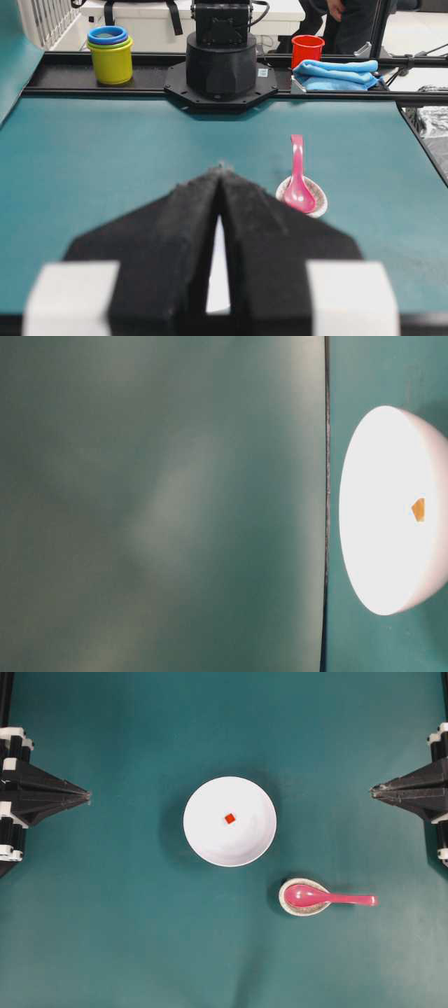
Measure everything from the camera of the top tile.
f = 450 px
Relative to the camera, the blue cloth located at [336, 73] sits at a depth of 814 mm.
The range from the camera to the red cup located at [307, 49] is 846 mm.
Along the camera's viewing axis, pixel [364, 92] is 800 mm out.
